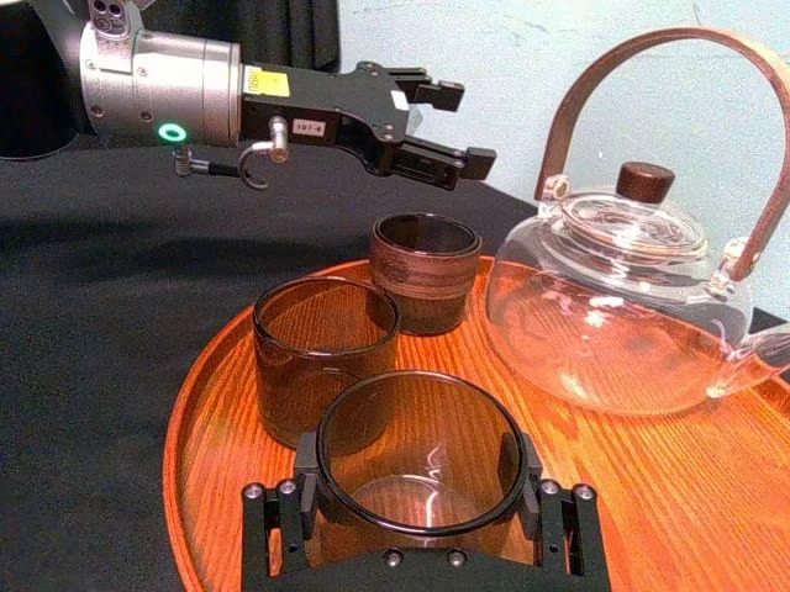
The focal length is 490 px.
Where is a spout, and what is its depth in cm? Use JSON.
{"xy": [760, 357], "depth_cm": 22.9}
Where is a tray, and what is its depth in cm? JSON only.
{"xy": [693, 484], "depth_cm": 22.9}
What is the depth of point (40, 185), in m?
0.508
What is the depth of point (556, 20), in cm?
51.5
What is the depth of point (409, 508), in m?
0.187
